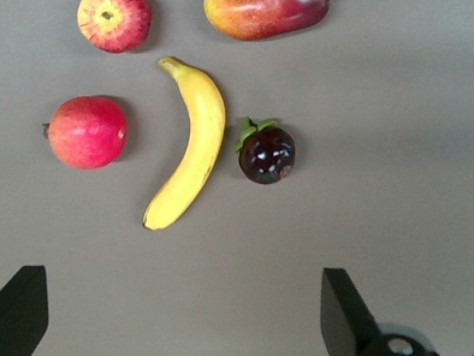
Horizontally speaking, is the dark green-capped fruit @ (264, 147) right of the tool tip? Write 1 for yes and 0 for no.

1

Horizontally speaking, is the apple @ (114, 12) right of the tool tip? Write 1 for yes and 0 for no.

0

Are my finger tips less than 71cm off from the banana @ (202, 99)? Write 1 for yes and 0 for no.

1

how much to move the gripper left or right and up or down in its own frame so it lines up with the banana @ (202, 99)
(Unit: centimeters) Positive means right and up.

(-0.1, 5.2)

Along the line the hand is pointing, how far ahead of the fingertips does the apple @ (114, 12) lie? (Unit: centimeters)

29.2

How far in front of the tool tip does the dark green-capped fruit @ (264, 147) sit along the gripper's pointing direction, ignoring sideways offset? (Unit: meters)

0.306

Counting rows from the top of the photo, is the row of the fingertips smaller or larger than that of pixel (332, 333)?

smaller

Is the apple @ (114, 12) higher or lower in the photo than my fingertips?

higher

